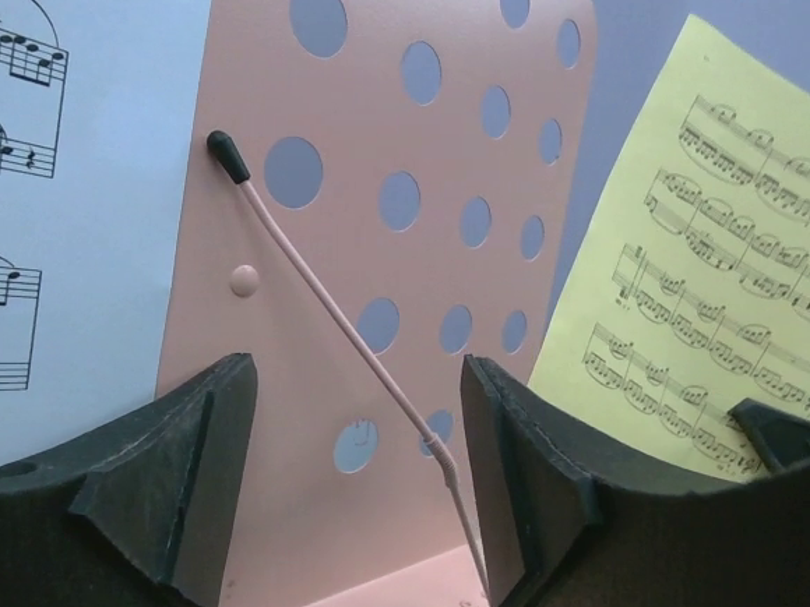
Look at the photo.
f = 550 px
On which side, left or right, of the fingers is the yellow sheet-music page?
right
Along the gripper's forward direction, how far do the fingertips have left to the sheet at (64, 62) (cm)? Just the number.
2.7
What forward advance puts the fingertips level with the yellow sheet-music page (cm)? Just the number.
10.8
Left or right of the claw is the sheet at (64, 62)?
left
